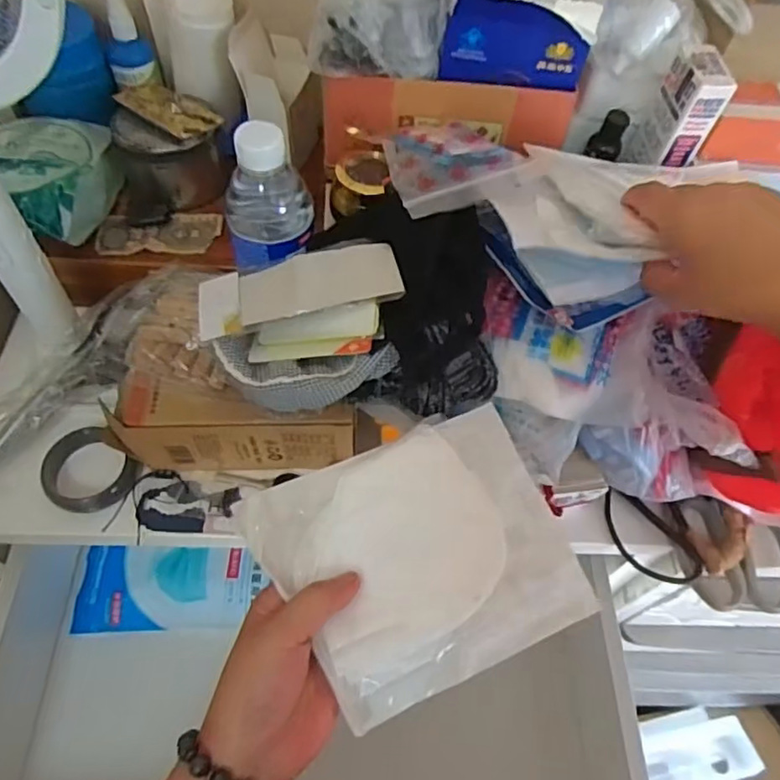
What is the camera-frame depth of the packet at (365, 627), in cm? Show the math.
Edges: (282, 596), (526, 469)
True span across the view: about 16.9 cm
Span in the image = sqrt((526 - 282)^2 + (596 - 469)^2) = 275 px
Focal length: about 610 px
Distance = focal length * true span / span in the image = 610 * 16.9 / 275 = 37.5 cm
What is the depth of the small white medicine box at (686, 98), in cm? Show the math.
Edges: (715, 47), (648, 164)
True span across the view: about 11.2 cm
Span in the image = sqrt((715 - 648)^2 + (164 - 47)^2) = 135 px
Distance = focal length * true span / span in the image = 610 * 11.2 / 135 = 50.6 cm
